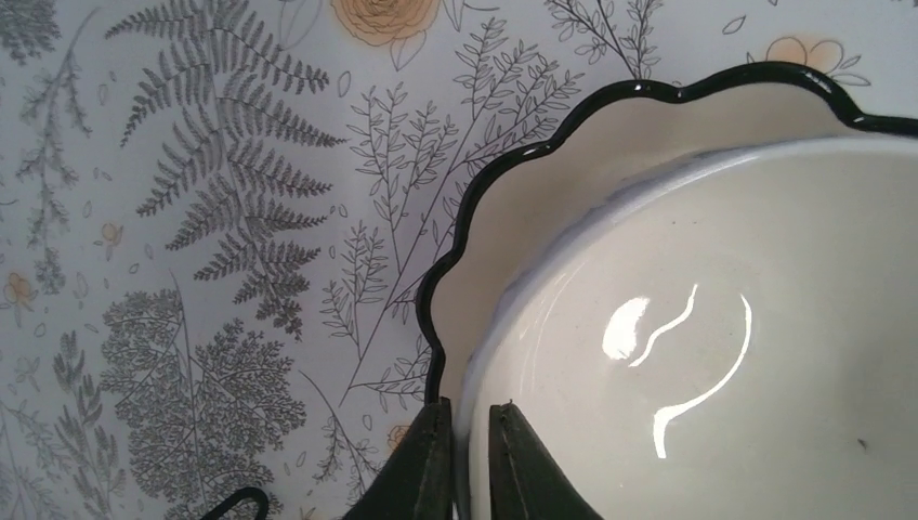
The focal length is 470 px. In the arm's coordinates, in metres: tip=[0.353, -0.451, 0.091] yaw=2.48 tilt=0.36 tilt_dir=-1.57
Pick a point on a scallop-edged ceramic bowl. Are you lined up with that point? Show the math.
Scallop-edged ceramic bowl: pixel (693, 325)
Going straight down, the gripper lands at: (469, 428)
Offset right in the image: about 0.052 m
Offset up in the image: about 0.010 m
Image right, in the arm's axes = (cos(yaw), sin(yaw)) = (cos(2.48), sin(2.48)) = (-0.789, 0.614)
Image up, in the arm's axes = (-sin(yaw), cos(yaw)) = (-0.614, -0.789)
Move = offset right * image right + offset up * image up = 0.052 * (-0.789, 0.614) + 0.010 * (-0.614, -0.789) = (-0.047, 0.024) m
New position = tip + move = (0.353, -0.451) + (-0.047, 0.024) = (0.306, -0.427) m
Length of the move = sqrt((-0.047)^2 + 0.024^2) = 0.053 m
Lined up (within 0.02 m)? 0.053 >= 0.02, so no
